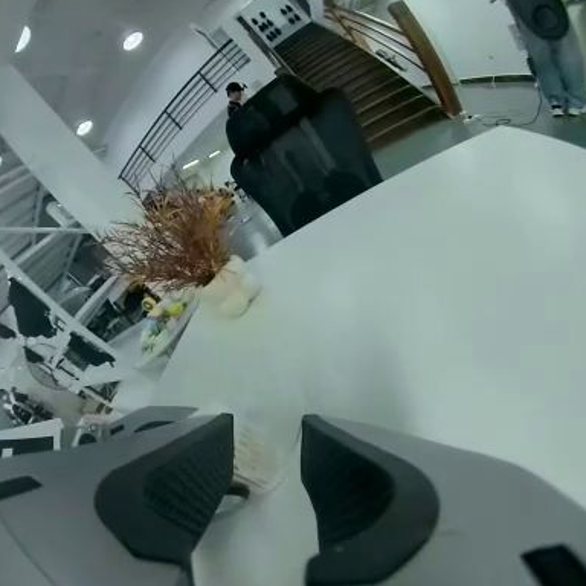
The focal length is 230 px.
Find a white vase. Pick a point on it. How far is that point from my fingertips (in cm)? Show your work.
Where the fingertips would meet: at (256, 409), depth ≈ 10.7 cm
White vase: at (231, 295), depth ≈ 37.8 cm
Ahead = object depth - fingertip depth = 37.8 - 10.7 = 27.1 cm
Right of the fingertips ≈ -5.8 cm
Down from the fingertips ≈ -6.2 cm
Straight-line distance = sqrt(ahead^2 + right^2 + down^2) = sqrt(27.1^2 + (-5.8)^2 + (-6.2)^2) = 28.4 cm
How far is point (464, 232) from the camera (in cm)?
21.0
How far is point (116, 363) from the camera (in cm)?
104.3
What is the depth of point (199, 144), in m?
5.18
